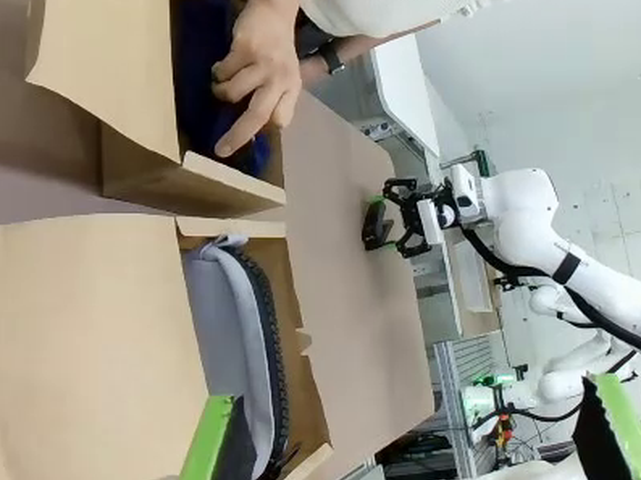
**Question:** Could you estimate how far the surface at x=112, y=230 is from the camera, in centimeters?
**Answer:** 36.6 centimeters

**Question:** The surface at x=477, y=307 vs the surface at x=84, y=299, which is nearer the lens?
**Answer:** The surface at x=84, y=299

**Question:** Give the depth of the surface at x=241, y=118 relative to the camera. Answer in centimeters.
**Answer:** 53.4 centimeters

**Question:** Say how far the surface at x=614, y=228 is from the surface at x=112, y=230. Answer in centimeters.
**Answer:** 319.5 centimeters

**Question:** Next: the surface at x=112, y=383 or the surface at x=614, y=228, which is closer to the camera?
**Answer:** The surface at x=112, y=383

**Question:** From this vantage point, how far off is the surface at x=507, y=60, in centimeters?
**Answer:** 290.8 centimeters

**Question:** How long would a straight line from the surface at x=84, y=299 to the surface at x=477, y=307 be, in centimeters?
**Answer:** 214.7 centimeters

**Question:** Using depth, how far is the surface at x=112, y=383 from the surface at x=507, y=60, in centimeters?
**Answer:** 298.8 centimeters

